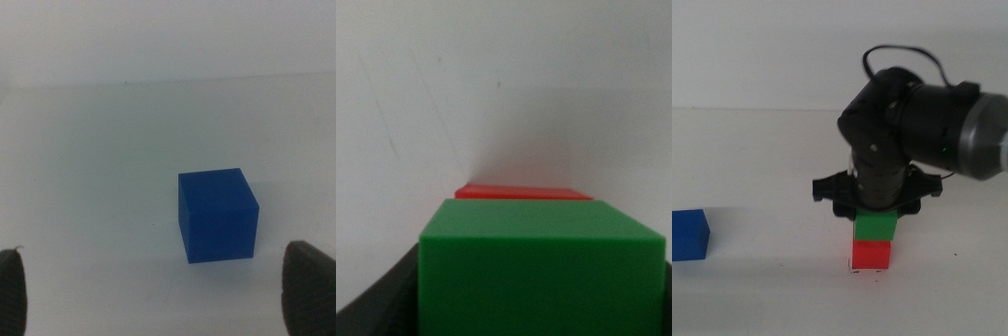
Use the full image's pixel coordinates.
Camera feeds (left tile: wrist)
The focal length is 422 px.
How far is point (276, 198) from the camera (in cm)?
37.9
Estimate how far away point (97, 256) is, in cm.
33.4
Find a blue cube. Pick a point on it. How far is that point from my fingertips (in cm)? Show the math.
Where the fingertips would meet: pixel (153, 278), depth ≈ 11.9 cm
Blue cube: pixel (218, 215), depth ≈ 29.0 cm
Forward = object depth − fingertip depth = 29.0 − 11.9 = 17.1 cm
Right of the fingertips ≈ 5.0 cm
Down from the fingertips ≈ 0.1 cm
Distance = √(forward² + right² + down²) = √(17.1² + 5.0² + 0.1²) = 17.8 cm
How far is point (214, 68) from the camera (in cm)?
60.4
